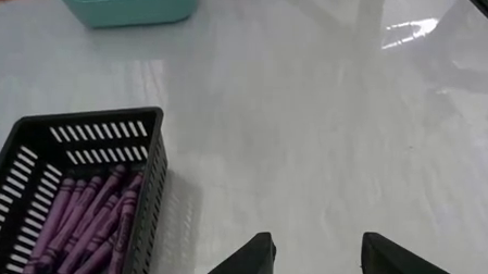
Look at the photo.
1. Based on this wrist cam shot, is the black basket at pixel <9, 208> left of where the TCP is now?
Yes.
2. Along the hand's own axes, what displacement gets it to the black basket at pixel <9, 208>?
20.6 cm to the left, 4.2 cm down, 13.0 cm forward.
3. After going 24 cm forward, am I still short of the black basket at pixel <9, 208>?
No.
